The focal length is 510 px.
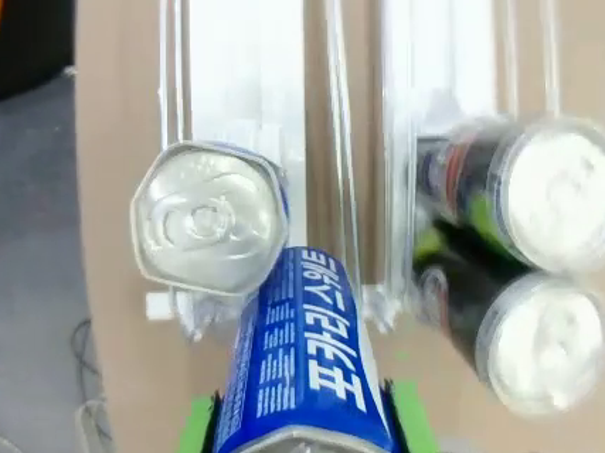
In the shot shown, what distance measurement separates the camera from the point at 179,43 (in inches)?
11.34

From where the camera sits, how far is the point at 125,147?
0.978 feet

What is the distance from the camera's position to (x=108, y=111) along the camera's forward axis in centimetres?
29.4

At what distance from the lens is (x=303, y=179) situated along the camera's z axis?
0.985 feet

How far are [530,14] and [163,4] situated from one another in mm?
231

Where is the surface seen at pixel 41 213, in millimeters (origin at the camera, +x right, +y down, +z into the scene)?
(-683, -46, 1229)

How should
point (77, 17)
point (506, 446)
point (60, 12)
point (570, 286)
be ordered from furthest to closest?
point (60, 12) → point (506, 446) → point (77, 17) → point (570, 286)

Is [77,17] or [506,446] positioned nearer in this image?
[77,17]

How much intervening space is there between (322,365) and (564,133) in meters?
0.12

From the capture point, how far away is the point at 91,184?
0.30 metres

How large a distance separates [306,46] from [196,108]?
2.94 inches

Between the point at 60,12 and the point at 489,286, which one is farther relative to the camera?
the point at 60,12

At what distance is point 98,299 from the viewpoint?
31.3 cm

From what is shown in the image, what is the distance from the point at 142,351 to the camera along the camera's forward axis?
32.0 cm

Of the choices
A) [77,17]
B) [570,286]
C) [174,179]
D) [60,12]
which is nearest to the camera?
[174,179]

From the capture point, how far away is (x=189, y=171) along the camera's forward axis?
149mm

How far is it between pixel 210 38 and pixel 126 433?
27.2 cm

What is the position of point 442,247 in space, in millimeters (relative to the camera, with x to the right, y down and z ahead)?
(73, 10, 258)

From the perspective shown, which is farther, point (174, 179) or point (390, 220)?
point (390, 220)

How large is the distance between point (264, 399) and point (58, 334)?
4.445 ft

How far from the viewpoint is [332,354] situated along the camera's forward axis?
0.13 m

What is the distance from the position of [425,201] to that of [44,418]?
143.2cm

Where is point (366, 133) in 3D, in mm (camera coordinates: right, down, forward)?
(38, -56, 301)
